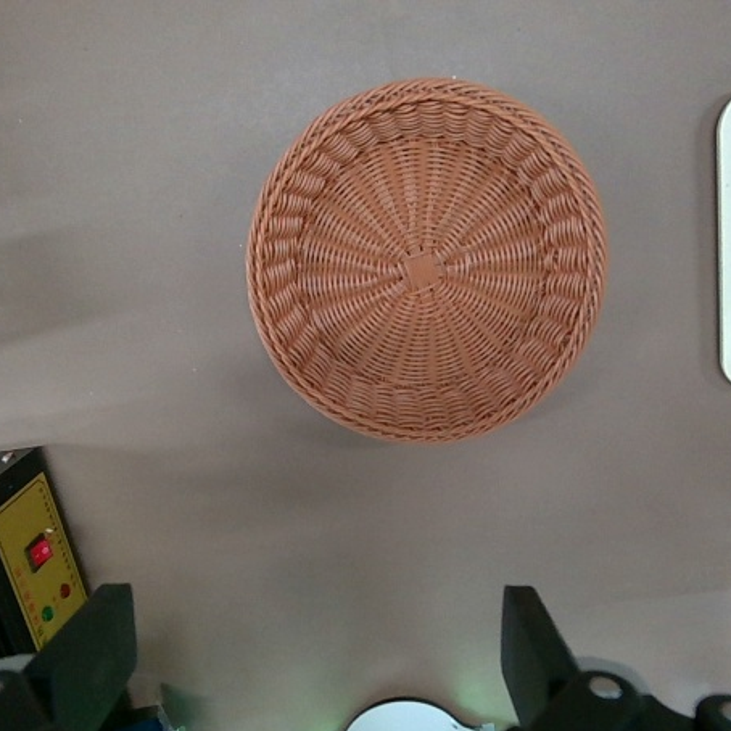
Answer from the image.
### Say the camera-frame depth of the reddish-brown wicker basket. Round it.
21 inches.

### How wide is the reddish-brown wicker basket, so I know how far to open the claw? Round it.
11 inches.

